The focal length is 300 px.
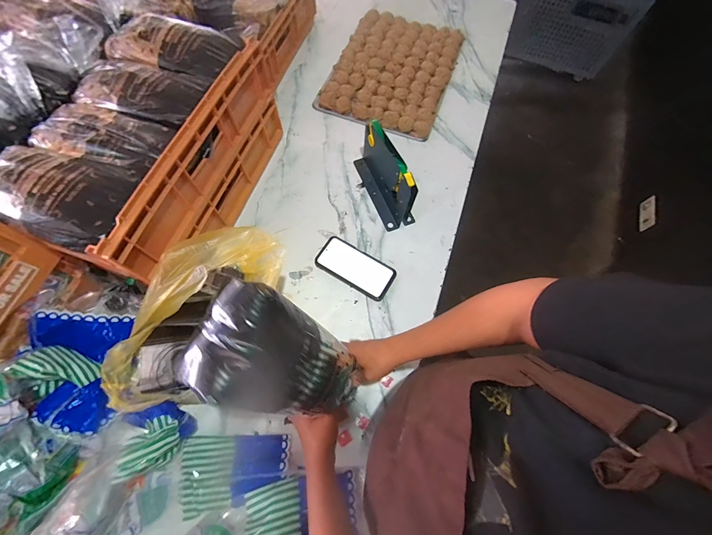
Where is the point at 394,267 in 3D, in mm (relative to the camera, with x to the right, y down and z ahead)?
(86, 1, 663)

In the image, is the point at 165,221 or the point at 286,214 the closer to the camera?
the point at 165,221

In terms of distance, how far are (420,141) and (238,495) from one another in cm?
84.1

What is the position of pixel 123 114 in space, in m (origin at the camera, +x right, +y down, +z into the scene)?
(-0.383, -0.253, 0.494)

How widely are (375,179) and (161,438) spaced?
25.43 inches

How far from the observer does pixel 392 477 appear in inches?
10.72

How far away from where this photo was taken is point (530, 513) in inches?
7.43

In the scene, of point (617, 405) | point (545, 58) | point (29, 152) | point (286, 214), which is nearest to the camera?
point (617, 405)

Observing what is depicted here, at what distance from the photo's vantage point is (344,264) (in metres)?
0.65

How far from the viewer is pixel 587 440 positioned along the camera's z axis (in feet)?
0.61

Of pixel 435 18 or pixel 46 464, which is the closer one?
pixel 46 464

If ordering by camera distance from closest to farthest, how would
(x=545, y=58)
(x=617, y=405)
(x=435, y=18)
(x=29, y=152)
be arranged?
(x=617, y=405), (x=29, y=152), (x=435, y=18), (x=545, y=58)

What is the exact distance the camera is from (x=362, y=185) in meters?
0.74

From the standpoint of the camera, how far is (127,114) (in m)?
0.49

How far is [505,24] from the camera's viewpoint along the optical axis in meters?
0.97

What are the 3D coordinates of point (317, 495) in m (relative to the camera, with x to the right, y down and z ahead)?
(-0.050, 0.299, 0.392)

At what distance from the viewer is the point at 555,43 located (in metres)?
1.64

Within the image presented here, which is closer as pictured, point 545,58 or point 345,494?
point 345,494

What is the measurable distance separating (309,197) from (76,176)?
413 mm

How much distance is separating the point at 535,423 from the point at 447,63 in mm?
975

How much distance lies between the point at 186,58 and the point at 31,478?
0.71 metres

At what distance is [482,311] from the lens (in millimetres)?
408

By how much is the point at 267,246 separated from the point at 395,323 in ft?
0.99
